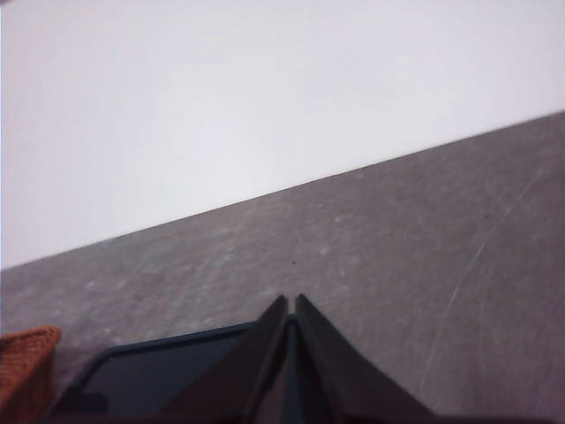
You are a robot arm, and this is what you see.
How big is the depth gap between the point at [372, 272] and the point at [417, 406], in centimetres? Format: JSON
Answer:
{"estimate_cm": 35.5}
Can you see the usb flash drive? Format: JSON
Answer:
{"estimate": false}
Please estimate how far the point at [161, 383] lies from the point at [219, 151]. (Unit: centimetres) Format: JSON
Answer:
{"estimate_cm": 48.4}
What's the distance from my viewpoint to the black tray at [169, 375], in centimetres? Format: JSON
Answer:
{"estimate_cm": 36.9}
